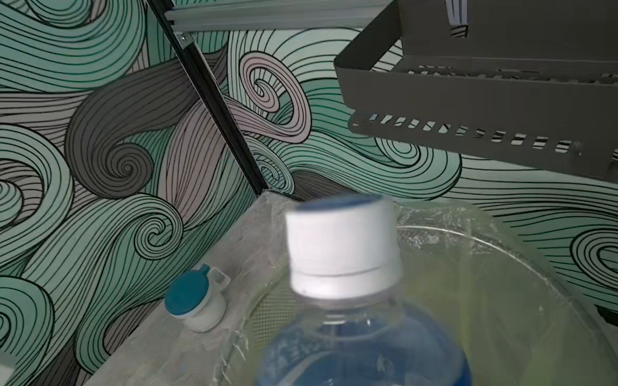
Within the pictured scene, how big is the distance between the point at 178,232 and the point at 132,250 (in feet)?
0.338

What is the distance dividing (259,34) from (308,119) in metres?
0.149

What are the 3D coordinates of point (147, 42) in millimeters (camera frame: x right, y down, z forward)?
(-291, -252, 682)

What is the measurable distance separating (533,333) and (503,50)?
0.229 metres

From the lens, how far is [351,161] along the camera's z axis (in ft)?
2.117

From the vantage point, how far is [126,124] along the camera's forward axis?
68.2cm

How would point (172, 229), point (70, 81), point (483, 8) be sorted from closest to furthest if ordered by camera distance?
point (483, 8)
point (70, 81)
point (172, 229)

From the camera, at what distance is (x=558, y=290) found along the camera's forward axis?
0.223 meters

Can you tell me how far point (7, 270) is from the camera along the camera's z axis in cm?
59.1

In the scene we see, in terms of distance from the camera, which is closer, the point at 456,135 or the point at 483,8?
the point at 456,135

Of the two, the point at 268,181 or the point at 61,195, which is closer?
the point at 61,195

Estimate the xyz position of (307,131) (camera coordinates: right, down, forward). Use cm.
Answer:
(0.0, -10.3, 67.5)

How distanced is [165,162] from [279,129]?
0.810ft

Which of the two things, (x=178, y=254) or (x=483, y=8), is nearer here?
(x=483, y=8)

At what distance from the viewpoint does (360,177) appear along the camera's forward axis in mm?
660

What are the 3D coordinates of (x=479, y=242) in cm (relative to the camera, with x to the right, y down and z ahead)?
(13.1, 3.7, 26.8)

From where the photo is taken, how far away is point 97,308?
2.316ft

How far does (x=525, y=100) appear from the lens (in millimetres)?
216

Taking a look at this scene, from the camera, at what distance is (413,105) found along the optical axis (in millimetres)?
270

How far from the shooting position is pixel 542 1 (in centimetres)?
28.9

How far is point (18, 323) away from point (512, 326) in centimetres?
76.2

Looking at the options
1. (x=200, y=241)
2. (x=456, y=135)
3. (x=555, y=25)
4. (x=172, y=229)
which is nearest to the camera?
(x=456, y=135)

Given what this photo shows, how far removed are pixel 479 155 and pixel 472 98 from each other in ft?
0.136
